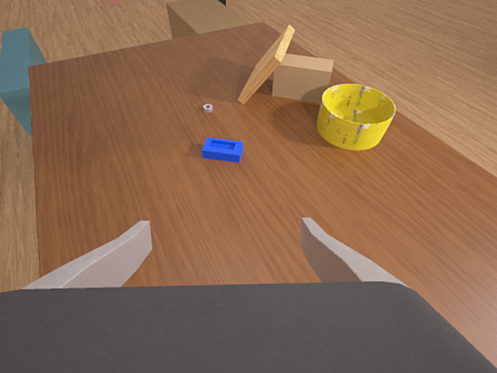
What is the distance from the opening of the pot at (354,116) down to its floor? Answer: 1.9 inches
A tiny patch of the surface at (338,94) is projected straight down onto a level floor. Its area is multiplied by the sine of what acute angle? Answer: 1 deg
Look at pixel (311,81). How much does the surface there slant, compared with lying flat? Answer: 90 deg
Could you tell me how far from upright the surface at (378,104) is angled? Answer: 1 deg
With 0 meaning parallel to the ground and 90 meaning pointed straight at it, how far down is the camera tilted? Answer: 50 deg
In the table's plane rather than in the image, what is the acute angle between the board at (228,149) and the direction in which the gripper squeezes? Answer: 11 deg
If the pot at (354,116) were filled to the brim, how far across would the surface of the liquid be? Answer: 4.7 inches
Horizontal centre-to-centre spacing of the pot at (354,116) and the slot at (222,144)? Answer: 9.4 inches
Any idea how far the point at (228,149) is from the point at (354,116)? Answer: 10.2 inches
